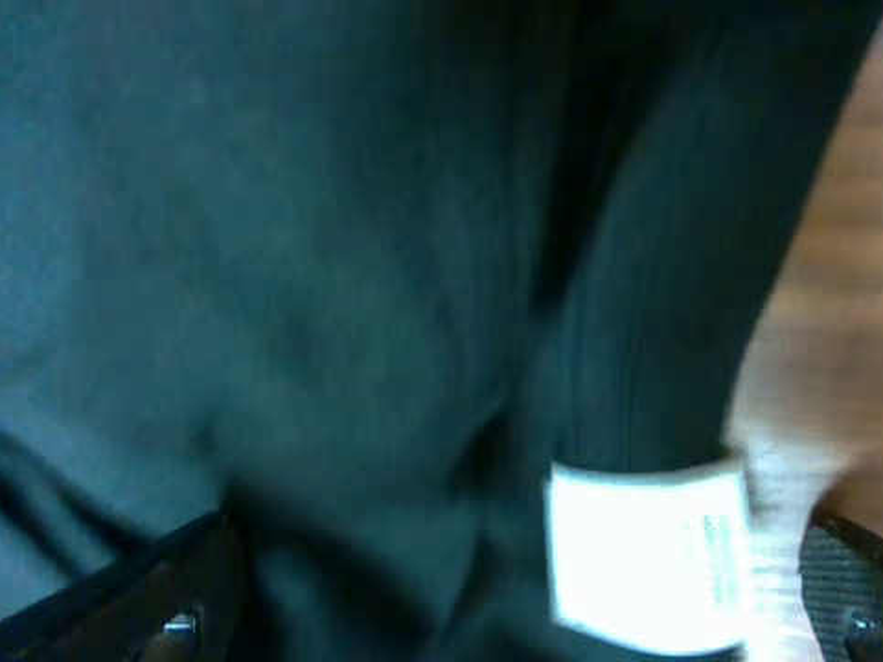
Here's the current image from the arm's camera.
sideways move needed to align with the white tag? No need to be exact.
Approximately 2cm right.
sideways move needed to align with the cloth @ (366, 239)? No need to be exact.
2cm left or so.
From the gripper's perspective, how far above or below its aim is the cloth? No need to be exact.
Move 5cm up.
